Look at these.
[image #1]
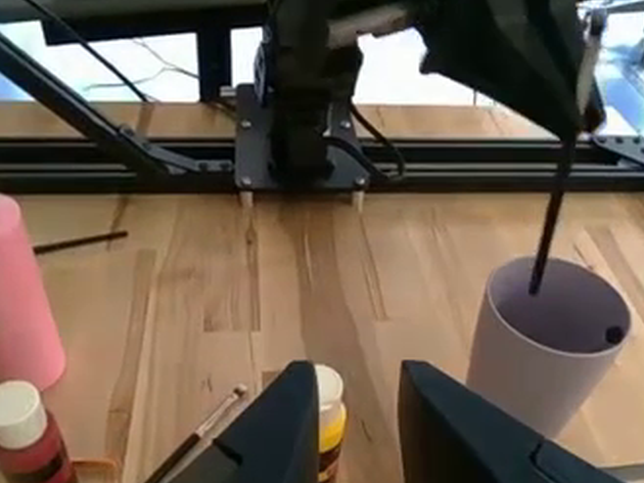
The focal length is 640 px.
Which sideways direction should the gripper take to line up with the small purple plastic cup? right
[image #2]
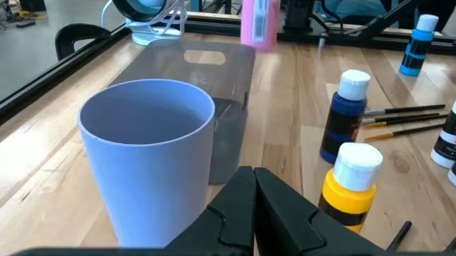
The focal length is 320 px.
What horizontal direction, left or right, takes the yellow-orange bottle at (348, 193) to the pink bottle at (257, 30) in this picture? left
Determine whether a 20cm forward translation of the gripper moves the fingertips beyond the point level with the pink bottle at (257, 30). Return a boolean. false
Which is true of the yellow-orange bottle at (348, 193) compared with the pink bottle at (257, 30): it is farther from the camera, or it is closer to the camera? closer
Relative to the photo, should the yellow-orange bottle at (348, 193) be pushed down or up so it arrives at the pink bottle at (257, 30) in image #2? up
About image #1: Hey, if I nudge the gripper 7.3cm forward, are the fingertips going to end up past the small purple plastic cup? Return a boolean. false
